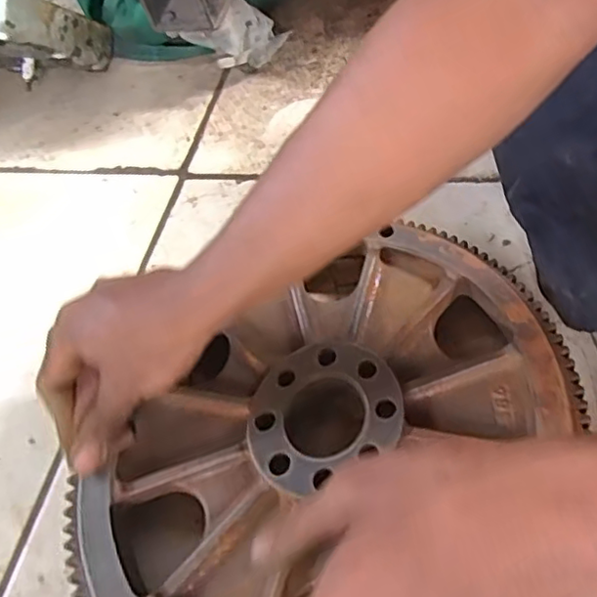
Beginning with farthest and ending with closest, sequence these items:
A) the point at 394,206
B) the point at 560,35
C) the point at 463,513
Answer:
the point at 394,206
the point at 560,35
the point at 463,513

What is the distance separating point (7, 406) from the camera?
1.719 ft

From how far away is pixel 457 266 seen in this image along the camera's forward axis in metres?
0.436

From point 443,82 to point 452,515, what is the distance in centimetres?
18.9

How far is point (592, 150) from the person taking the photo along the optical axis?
375mm

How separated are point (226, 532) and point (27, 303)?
29.5 centimetres

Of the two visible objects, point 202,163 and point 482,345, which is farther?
point 202,163

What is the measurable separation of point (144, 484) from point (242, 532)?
0.071 m

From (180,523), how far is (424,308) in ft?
0.686

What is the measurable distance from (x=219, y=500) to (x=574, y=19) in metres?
0.340

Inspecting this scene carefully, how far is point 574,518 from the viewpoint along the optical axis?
0.205 m

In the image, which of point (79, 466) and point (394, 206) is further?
point (79, 466)

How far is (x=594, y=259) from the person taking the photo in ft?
1.315

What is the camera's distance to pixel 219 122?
0.646 metres

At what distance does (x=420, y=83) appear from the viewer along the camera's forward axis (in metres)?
0.280

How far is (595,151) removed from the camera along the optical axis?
0.374 metres

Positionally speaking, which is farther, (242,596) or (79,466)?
(79,466)

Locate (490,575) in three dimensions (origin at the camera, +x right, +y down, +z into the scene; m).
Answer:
(0.065, 0.088, 0.213)

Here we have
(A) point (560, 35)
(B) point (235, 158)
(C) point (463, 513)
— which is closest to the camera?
(C) point (463, 513)

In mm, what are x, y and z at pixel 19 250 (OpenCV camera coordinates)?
(-248, -53, 611)

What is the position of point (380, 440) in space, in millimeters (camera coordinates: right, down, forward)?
(54, 82, 392)

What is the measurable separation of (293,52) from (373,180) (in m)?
0.440

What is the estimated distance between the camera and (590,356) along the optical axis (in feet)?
1.409
